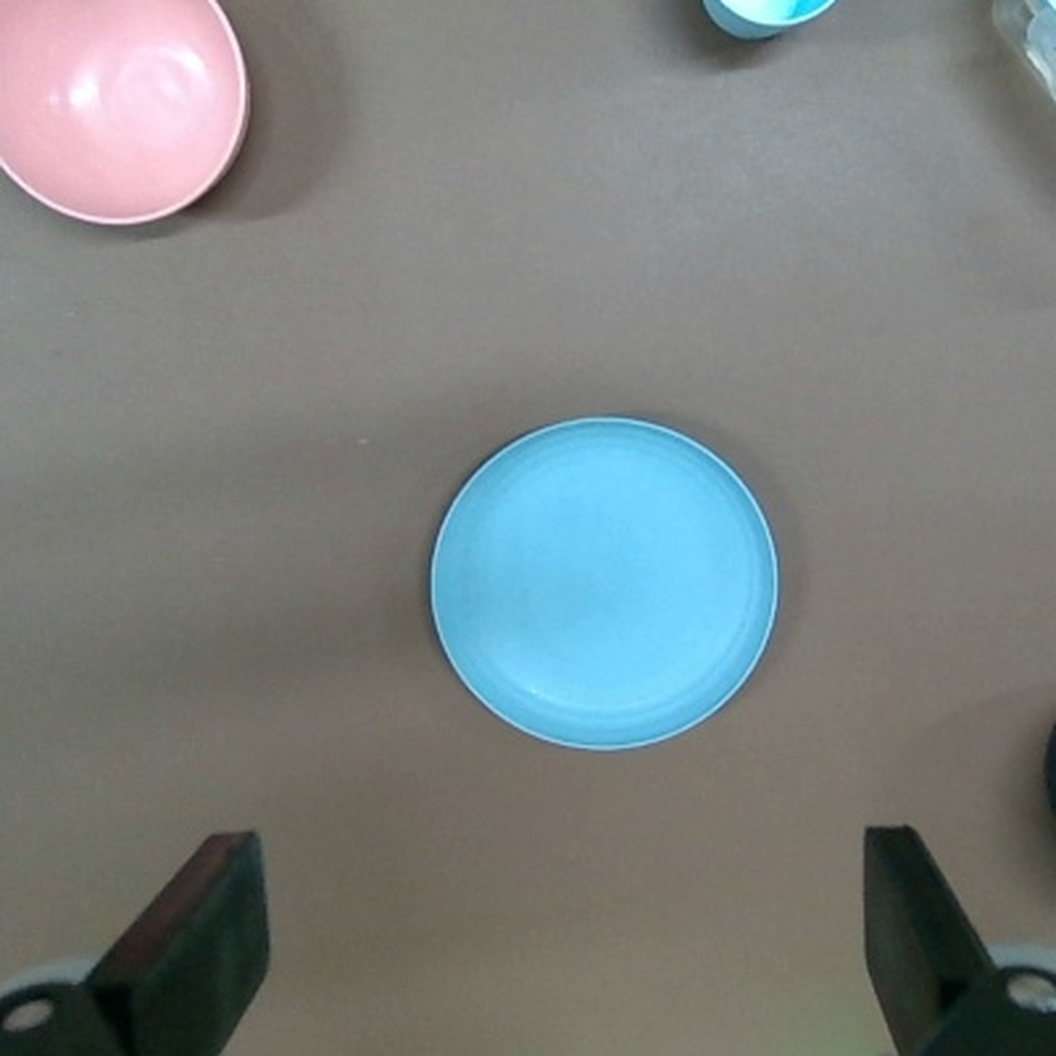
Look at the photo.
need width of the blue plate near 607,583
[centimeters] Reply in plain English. Edge to edge, the blue plate near 607,583 spans 20.4 cm.
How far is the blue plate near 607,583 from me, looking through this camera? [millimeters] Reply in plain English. The range from the camera to the blue plate near 607,583 is 604 mm.
